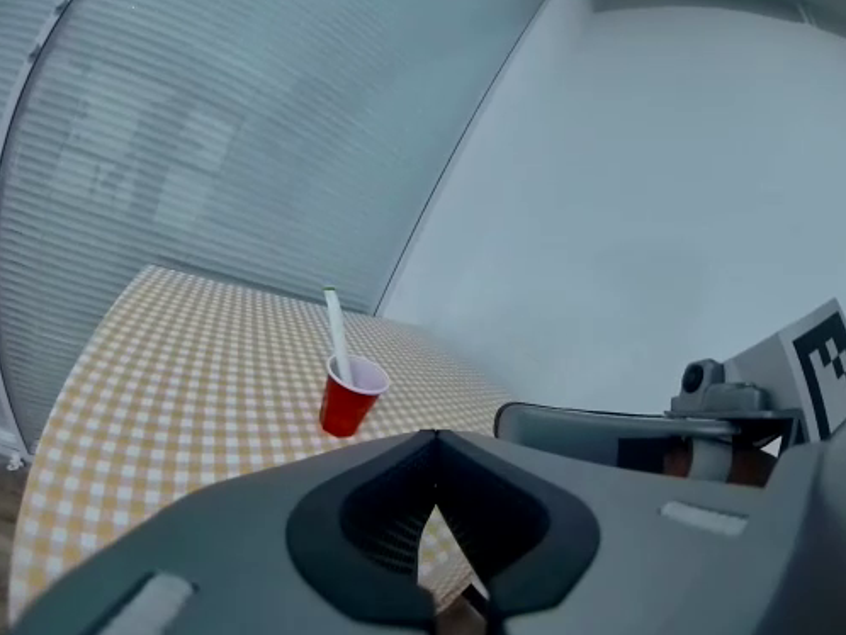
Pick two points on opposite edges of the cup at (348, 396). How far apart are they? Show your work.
Real span ≈ 5.3 cm
Opposite edges: (324, 392), (375, 401)
Span in pixels = √((375 − 324)² + (401 − 392)²) = 52 px
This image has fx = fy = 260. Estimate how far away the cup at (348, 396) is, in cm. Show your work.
Depth = focal length × real span ÷ span in pixels = 260 × 5.3 ÷ 52 = 26.5 cm
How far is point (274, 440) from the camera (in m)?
0.207
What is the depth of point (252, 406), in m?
0.230
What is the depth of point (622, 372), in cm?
46.6
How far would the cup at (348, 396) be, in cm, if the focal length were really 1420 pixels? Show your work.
Depth = focal length × real span ÷ span in pixels = 1420 × 5.3 ÷ 52 = 144.7 cm
